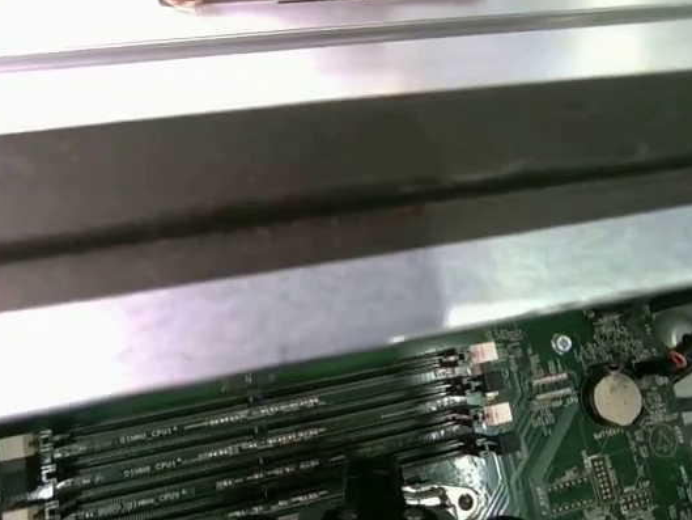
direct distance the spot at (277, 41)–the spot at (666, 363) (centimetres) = 20.7
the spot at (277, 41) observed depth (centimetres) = 23.4
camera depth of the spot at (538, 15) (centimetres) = 26.3
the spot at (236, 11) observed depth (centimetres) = 23.3
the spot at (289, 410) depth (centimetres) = 17.6
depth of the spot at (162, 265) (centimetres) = 3.5
